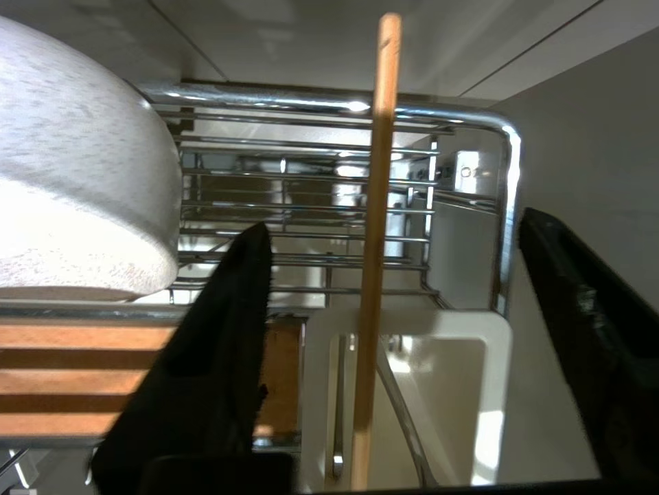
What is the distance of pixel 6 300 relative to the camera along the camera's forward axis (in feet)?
0.586

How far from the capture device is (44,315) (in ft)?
0.570

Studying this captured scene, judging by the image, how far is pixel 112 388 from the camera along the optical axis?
6.88 inches

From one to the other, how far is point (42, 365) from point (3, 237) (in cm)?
6.0

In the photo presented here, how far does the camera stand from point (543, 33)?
32.2 cm

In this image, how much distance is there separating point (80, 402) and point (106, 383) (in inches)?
0.49

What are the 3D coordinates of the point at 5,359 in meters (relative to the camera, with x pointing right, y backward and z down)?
(-0.120, -0.176, 0.042)

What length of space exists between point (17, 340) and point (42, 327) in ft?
0.035

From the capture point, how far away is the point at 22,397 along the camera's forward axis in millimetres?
177

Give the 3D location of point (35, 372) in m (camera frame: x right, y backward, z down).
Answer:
(-0.109, -0.176, 0.047)

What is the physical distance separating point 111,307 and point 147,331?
0.017 m

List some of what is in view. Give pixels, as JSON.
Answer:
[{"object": "white cup", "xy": [477, 330]}]

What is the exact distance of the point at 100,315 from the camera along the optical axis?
17.2 centimetres

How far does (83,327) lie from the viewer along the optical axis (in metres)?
0.172

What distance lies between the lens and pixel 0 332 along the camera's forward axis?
17.4cm
